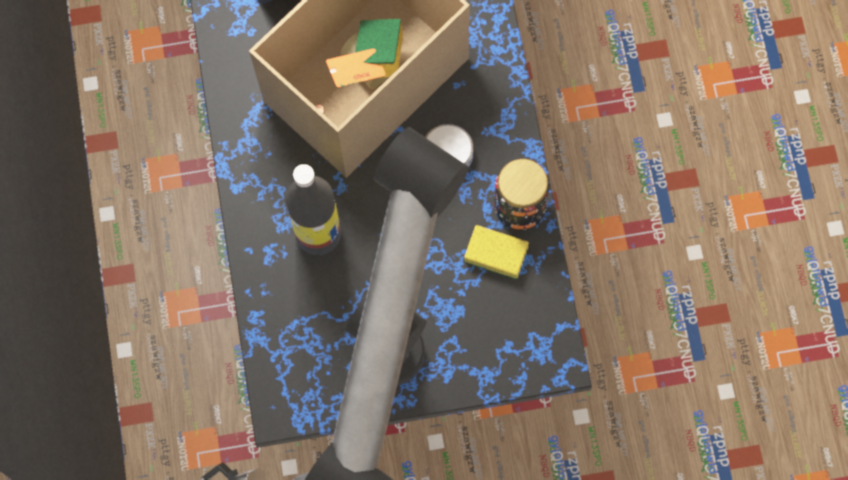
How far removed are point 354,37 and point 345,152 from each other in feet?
0.757

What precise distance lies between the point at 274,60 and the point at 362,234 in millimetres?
323

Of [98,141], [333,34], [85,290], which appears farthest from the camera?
[98,141]

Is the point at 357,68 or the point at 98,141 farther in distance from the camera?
the point at 98,141

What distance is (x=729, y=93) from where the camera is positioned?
13.363 feet

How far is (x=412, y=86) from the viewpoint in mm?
2981

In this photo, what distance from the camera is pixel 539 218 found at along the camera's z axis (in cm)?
299.7

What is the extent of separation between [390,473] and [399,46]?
114.9 centimetres

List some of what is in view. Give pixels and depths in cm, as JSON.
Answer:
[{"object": "sponge", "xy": [382, 42], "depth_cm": 300.9}, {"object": "bottle", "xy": [313, 212], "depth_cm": 282.6}]

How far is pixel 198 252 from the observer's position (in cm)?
398.6

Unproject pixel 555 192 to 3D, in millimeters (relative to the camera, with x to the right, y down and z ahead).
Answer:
(291, -105, 4012)

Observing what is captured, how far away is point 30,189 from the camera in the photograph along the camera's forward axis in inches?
129.45

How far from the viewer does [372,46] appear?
3.006 meters

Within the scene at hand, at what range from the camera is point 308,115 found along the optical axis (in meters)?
2.918

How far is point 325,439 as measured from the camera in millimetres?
3858

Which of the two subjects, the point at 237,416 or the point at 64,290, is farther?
the point at 237,416

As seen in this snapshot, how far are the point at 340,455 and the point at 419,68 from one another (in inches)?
31.97

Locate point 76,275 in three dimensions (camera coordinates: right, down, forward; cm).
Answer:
(-69.8, 7.1, 363.9)
